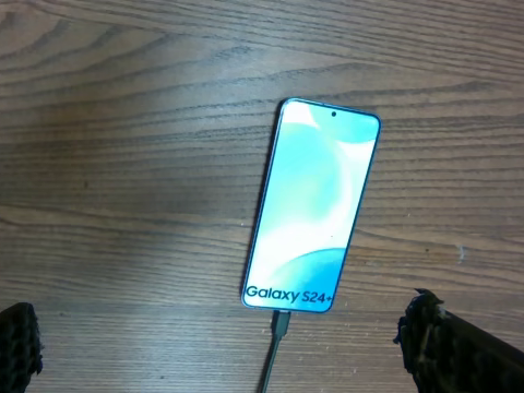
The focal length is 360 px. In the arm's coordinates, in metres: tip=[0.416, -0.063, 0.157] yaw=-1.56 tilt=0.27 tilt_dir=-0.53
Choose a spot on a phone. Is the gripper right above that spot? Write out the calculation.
Phone: at (325, 134)
Going straight down, the gripper lands at: (177, 194)
Offset right in the picture ≈ 0.102 m
Offset up in the picture ≈ 0.043 m
Picture right, in the arm's axes = (cos(yaw), sin(yaw)) = (cos(-1.56), sin(-1.56)) = (0.011, -1.000)
Picture up, in the arm's axes = (-sin(yaw), cos(yaw)) = (1.000, 0.011)
Move = offset right × picture right + offset up × picture up = 0.102 × (0.011, -1.000) + 0.043 × (1.000, 0.011) = (0.044, -0.102) m
Target = tip + move = (0.416, -0.063) + (0.044, -0.102) = (0.460, -0.165) m
Length of the move = √(0.044² + (-0.102)²) = 0.111 m
Lined up (within 0.02 m)? 0.111 ≥ 0.02, so no
